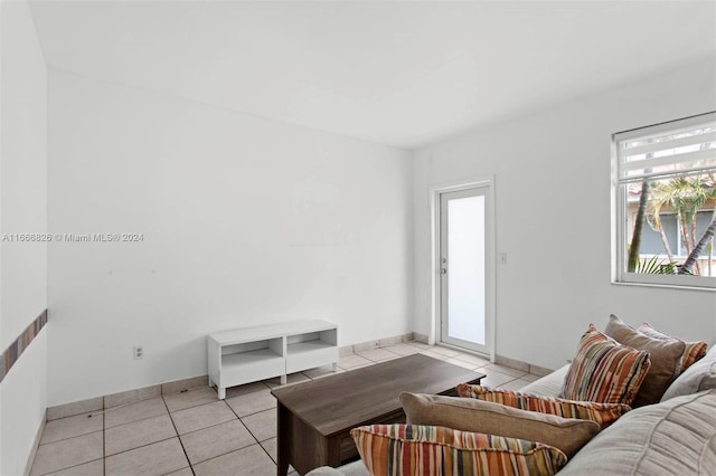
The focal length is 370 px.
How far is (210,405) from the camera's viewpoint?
2963 mm

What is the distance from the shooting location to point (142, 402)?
299 cm

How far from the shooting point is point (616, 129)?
310cm

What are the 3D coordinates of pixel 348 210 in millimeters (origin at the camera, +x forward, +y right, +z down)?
(4445, -114, -329)

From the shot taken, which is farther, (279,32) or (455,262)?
(455,262)

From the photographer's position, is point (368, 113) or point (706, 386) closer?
point (706, 386)

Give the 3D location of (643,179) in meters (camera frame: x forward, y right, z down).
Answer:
(3.05, 2.35, -0.48)

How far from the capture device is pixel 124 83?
2996mm

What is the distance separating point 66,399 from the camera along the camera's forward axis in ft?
9.08

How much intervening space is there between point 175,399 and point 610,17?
13.4ft

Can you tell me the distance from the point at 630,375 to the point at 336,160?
3546 mm

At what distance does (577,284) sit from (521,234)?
0.70 meters

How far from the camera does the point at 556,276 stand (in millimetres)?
3494

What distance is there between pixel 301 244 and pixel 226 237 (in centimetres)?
82

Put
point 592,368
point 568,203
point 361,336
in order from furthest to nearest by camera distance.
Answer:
1. point 361,336
2. point 568,203
3. point 592,368

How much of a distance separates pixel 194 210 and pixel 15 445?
201 centimetres

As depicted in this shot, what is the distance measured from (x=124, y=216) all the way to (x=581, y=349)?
3.30m

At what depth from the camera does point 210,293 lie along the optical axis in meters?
3.42

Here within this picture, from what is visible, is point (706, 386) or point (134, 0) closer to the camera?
point (706, 386)

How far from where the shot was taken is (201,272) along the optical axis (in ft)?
11.1

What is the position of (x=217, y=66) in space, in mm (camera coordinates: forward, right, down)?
(2744, -1040, -1272)

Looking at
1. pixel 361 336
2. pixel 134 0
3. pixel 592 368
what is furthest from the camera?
pixel 361 336

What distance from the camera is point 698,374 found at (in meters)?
1.15
